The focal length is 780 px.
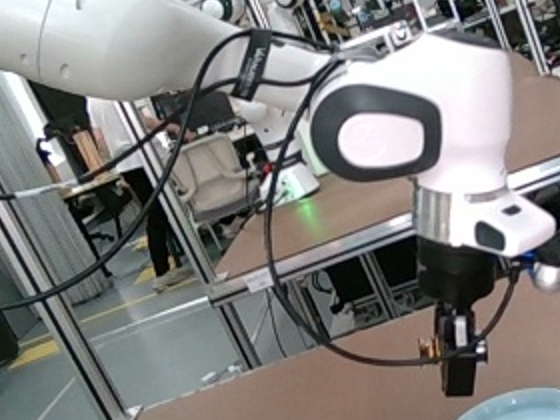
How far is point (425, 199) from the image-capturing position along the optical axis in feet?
2.08

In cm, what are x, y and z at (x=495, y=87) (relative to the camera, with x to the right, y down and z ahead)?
(16.8, -9.7, 59.1)

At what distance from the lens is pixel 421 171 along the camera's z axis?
59.3cm

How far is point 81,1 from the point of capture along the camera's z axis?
1.915 ft

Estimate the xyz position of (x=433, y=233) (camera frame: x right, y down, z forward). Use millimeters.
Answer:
(127, 19, 633)

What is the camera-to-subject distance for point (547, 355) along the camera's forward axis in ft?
3.35

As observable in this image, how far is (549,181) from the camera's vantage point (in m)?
1.90

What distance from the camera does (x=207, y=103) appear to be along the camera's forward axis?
0.67m

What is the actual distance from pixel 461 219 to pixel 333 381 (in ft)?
2.22

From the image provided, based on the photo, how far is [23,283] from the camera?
4.814ft

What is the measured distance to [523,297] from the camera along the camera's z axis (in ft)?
4.01

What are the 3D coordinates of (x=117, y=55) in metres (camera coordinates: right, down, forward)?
(-0.117, -0.114, 0.594)

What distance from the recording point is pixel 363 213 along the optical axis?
7.119ft
